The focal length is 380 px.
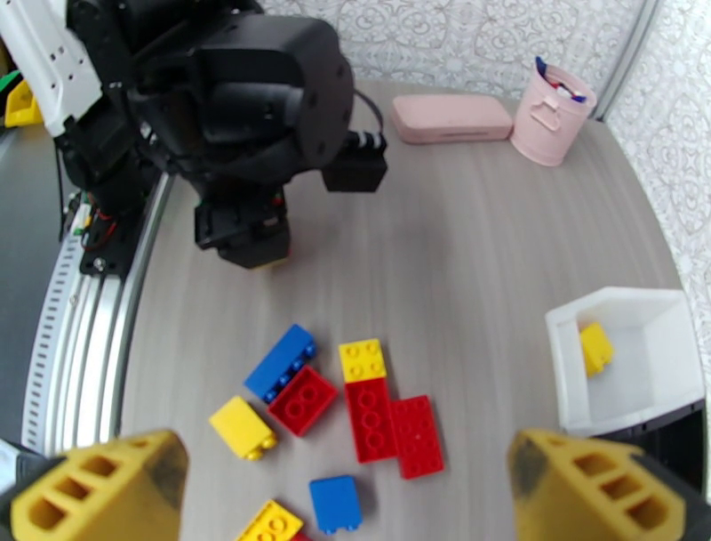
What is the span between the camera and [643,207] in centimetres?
43.2

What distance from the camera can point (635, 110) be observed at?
470 millimetres

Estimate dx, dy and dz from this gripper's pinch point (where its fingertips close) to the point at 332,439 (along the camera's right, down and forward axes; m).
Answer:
(-0.017, 0.082, 0.185)

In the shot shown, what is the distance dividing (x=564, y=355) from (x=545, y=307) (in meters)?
0.073

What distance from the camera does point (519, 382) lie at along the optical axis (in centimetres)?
30.3

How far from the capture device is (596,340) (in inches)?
11.33

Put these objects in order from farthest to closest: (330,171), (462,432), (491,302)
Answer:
(491,302) > (462,432) > (330,171)

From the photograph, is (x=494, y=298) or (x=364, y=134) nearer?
(x=364, y=134)

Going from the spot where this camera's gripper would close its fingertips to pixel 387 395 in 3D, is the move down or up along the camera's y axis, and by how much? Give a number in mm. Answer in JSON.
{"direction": "down", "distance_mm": 44}

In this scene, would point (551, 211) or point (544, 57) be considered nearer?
point (551, 211)

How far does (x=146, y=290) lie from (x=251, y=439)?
18.3 centimetres

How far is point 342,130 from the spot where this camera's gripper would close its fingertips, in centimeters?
14.1

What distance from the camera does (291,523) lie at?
23.0 cm

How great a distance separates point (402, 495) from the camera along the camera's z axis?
25.4 centimetres

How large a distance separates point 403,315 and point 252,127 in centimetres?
22.8

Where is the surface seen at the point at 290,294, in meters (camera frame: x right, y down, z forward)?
(-0.055, 0.019, 0.331)

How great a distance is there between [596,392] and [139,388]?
0.437 meters

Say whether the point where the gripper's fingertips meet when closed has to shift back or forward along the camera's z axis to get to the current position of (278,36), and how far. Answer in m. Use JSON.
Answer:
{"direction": "forward", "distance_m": 0.031}

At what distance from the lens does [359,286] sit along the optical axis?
339 mm

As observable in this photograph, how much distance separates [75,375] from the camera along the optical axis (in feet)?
0.893

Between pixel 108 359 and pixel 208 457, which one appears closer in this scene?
pixel 208 457

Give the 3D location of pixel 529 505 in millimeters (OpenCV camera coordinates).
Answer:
(47, 62, 74)

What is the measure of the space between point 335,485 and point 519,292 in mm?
251

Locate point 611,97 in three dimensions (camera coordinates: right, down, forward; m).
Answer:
(0.510, -0.345, 0.514)

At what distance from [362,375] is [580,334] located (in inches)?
8.16

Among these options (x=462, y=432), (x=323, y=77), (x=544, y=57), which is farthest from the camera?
(x=544, y=57)

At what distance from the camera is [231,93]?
0.451 feet
